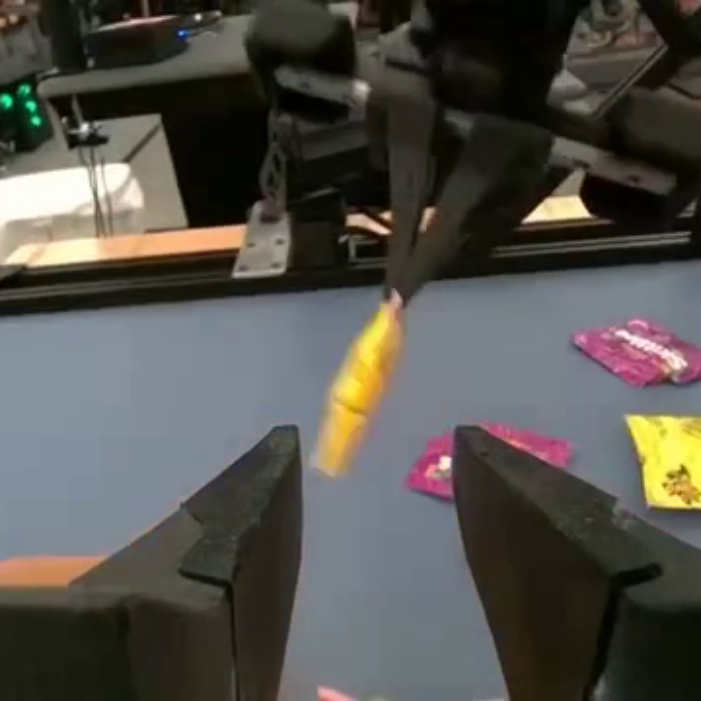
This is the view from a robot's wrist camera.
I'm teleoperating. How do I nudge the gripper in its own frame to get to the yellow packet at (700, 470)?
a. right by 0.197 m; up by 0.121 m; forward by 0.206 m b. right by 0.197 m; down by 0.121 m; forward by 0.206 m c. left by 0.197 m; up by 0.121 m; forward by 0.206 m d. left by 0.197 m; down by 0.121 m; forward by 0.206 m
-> b
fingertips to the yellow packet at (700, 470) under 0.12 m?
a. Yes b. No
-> b
